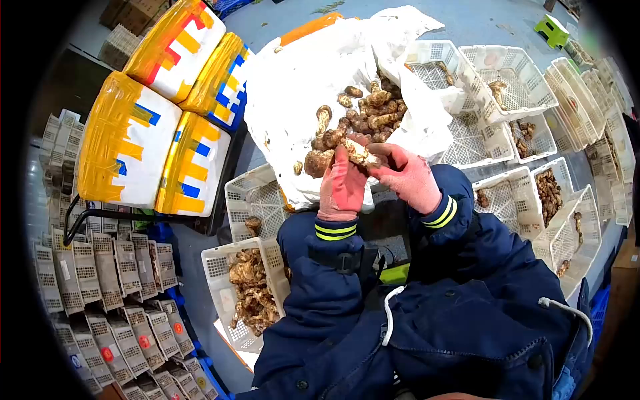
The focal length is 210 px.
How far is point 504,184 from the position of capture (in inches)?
29.24

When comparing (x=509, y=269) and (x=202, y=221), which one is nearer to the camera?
(x=509, y=269)

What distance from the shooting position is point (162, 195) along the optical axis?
1.928ft

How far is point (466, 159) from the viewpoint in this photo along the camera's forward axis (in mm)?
811

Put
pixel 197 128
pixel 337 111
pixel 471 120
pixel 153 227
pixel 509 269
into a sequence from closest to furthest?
pixel 509 269
pixel 337 111
pixel 197 128
pixel 471 120
pixel 153 227

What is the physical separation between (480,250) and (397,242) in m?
0.611

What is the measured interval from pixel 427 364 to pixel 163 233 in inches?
64.52

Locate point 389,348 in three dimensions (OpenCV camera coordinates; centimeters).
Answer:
(5.9, 16.1, 17.5)

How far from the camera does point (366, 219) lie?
890mm

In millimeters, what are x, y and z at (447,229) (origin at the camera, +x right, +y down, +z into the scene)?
(171, 45, 277)

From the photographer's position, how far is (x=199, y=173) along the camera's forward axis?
0.769m

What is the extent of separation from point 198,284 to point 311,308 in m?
1.262

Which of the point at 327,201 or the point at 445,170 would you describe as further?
the point at 445,170

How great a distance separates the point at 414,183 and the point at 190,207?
0.869m

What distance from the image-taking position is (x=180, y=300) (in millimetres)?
1024

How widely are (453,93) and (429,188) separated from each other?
0.704 meters

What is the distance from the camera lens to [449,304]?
202 mm

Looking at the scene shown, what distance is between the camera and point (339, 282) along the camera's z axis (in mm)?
314

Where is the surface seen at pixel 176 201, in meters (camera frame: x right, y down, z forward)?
(-0.650, 0.007, 0.659)

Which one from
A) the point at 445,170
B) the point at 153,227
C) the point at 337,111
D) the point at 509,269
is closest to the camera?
the point at 509,269

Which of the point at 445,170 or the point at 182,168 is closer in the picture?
the point at 445,170

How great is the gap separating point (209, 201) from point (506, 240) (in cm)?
107.3

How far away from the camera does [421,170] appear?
278mm
